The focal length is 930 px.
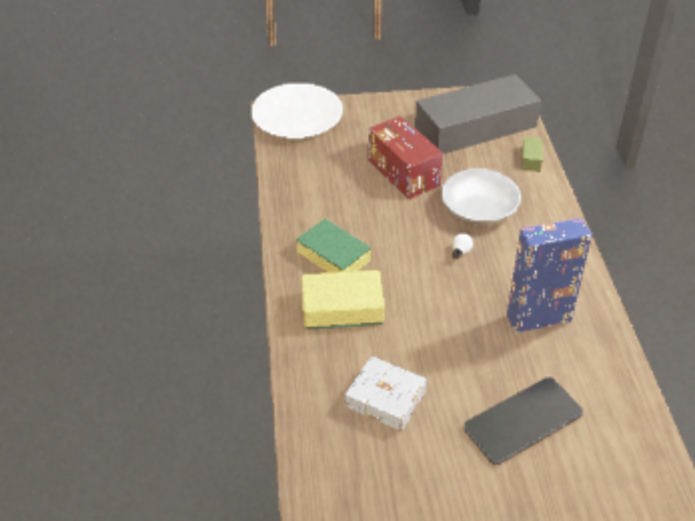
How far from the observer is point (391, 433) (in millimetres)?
1224

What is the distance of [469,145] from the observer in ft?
5.39

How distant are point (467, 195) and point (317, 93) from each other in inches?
14.85

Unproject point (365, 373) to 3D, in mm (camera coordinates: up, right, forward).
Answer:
(-152, 25, 1259)

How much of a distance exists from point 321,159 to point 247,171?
123.5cm

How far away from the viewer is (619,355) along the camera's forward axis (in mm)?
1310

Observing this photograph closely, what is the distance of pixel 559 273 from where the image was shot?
4.164 ft

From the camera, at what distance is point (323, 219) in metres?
1.47

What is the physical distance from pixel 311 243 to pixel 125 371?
103.4cm

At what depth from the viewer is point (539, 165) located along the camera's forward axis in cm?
158.5

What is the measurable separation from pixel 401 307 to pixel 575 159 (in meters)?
1.65

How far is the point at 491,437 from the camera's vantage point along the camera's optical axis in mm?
1208

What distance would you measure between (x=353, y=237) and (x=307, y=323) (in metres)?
0.17

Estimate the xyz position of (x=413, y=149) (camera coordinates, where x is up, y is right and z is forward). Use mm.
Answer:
(184, 109, 1528)

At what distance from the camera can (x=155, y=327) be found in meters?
2.40

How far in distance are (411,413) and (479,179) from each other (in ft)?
1.58

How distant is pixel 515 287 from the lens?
130.1cm

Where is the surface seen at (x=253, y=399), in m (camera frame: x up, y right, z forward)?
(-0.330, -0.223, 2.234)
